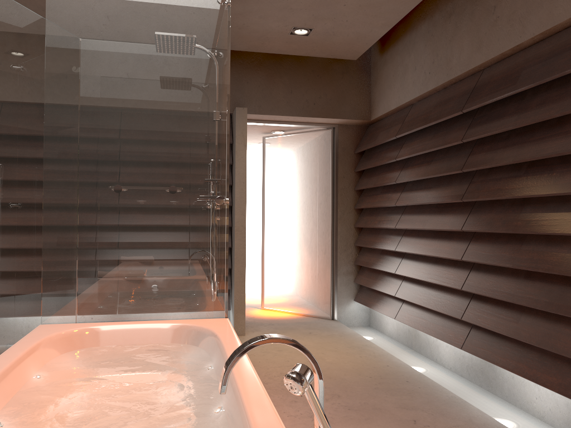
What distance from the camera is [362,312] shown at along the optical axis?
5.08 meters

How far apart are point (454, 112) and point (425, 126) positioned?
40 cm

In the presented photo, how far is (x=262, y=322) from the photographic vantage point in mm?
4902

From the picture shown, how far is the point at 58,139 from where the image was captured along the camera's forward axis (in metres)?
2.41

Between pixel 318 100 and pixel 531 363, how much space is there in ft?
9.94

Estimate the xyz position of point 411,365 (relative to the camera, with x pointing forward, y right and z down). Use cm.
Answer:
(371, 95, 114)

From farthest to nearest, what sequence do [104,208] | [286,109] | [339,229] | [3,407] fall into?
[339,229] → [286,109] → [104,208] → [3,407]

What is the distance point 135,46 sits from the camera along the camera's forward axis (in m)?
2.49

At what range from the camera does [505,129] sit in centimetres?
275

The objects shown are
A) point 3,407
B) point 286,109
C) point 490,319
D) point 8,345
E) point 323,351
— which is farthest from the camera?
point 286,109

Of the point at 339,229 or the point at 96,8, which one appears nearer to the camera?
the point at 96,8

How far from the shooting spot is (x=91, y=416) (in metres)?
1.48

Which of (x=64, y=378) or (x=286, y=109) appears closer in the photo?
(x=64, y=378)

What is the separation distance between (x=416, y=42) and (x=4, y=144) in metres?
3.03

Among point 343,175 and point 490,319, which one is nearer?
point 490,319

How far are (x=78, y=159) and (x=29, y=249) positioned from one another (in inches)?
29.9

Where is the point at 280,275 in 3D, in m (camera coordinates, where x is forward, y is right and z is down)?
(5.46, -0.05, 0.67)

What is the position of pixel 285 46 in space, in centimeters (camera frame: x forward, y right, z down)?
(423, 0, -143)

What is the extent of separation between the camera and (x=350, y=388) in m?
2.98

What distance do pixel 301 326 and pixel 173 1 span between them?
3.15 m

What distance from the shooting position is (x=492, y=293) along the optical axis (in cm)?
285

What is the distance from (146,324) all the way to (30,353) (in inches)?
22.7

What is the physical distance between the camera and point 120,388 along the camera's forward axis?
173cm
